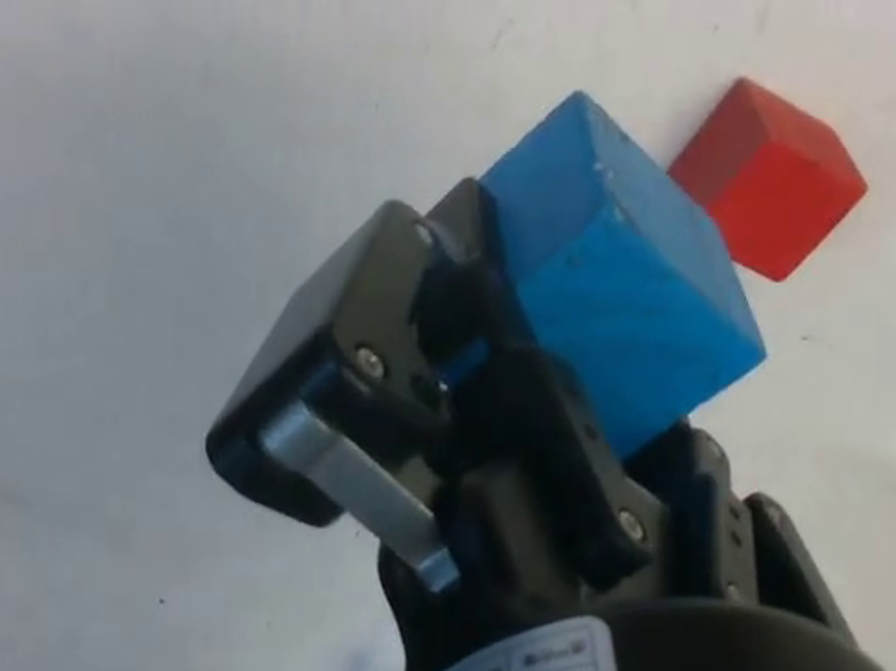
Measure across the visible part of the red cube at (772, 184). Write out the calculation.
Physical span ≈ 6.7 cm
Edges: (704, 123), (829, 235)
Apparent span = √((829 - 704)² + (235 - 123)²) = 168 px
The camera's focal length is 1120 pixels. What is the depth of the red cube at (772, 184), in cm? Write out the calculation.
Depth = focal length × physical span / apparent span = 1120 × 6.7 / 168 = 44.7 cm
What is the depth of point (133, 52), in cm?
44.4
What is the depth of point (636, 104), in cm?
45.6
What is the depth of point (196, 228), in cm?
49.8
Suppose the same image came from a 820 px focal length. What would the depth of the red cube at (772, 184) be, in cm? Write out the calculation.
Depth = focal length × physical span / apparent span = 820 × 6.7 / 168 = 32.7 cm
